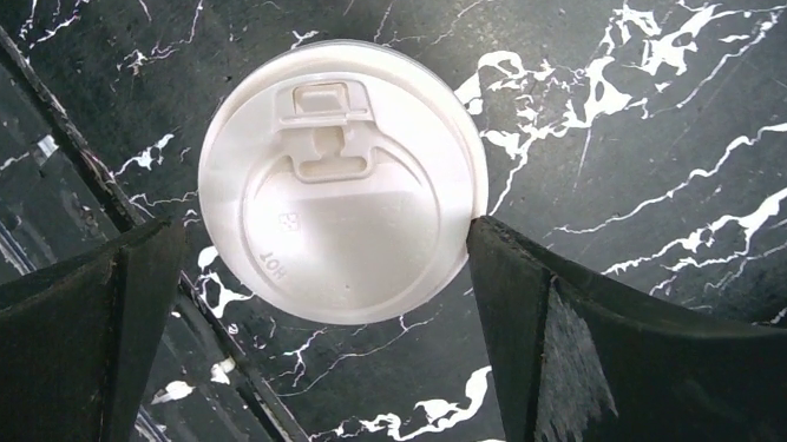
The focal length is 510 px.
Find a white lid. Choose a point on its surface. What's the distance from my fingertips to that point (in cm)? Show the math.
Where the fingertips would meet: at (321, 225), depth ≈ 14.9 cm
White lid: at (342, 162), depth ≈ 14.6 cm
Forward = object depth − fingertip depth = 14.6 − 14.9 = -0.3 cm
Right of the fingertips ≈ 0.6 cm
Down from the fingertips ≈ -1.8 cm
Straight-line distance = √(forward² + right² + down²) = √((-0.3)² + 0.6² + (-1.8)²) = 1.9 cm
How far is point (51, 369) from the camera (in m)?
0.083
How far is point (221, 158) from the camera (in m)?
0.146
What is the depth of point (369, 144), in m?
0.144
